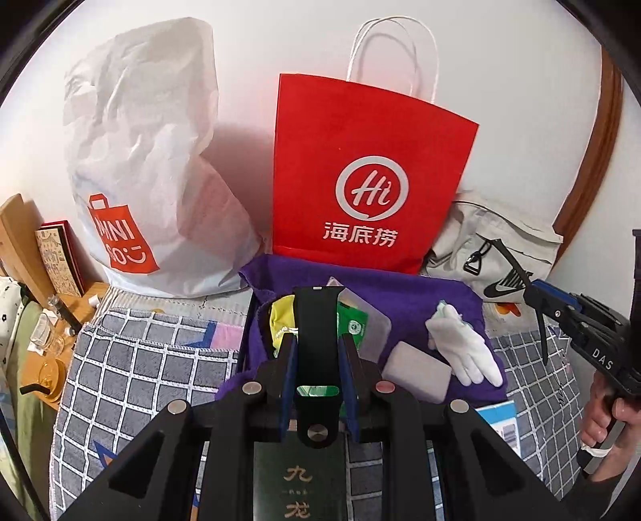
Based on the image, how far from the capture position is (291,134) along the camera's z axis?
0.219 metres

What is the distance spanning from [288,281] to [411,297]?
7.32 inches

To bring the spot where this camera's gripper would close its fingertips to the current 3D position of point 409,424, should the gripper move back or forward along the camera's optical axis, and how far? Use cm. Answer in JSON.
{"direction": "back", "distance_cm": 7.1}

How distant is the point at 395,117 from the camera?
202 mm

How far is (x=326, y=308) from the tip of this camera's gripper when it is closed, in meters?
0.020

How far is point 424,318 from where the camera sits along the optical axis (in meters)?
0.336

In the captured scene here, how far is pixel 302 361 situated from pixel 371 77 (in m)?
0.361

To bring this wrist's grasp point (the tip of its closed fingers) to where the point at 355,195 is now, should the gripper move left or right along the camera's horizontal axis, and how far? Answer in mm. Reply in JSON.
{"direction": "right", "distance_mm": 45}

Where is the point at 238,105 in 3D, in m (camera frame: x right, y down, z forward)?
(-0.110, -0.246, 0.275)

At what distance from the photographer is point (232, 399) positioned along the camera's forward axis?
7.2cm

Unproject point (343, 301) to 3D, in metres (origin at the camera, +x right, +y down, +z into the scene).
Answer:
(0.031, 0.026, 0.279)

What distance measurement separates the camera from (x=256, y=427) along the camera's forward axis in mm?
66

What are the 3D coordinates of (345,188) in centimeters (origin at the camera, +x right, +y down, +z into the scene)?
(3.3, -10.1, 26.4)

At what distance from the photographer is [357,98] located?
190 mm

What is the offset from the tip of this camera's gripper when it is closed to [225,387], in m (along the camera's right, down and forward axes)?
(-0.085, 0.067, 0.073)

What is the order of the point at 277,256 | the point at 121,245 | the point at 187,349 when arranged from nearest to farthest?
the point at 121,245
the point at 187,349
the point at 277,256

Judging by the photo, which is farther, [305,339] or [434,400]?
[434,400]

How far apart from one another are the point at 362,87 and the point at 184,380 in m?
0.359

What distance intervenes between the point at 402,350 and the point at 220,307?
0.236 m

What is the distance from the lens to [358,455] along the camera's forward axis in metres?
0.206

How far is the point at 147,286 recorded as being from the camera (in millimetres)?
264

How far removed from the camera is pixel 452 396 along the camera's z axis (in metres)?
0.257

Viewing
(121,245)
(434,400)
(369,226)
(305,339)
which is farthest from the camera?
(369,226)

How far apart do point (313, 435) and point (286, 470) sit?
8.2 cm

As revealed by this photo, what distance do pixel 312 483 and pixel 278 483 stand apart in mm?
26

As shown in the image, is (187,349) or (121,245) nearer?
(121,245)

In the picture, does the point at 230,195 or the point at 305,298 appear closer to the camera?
the point at 305,298
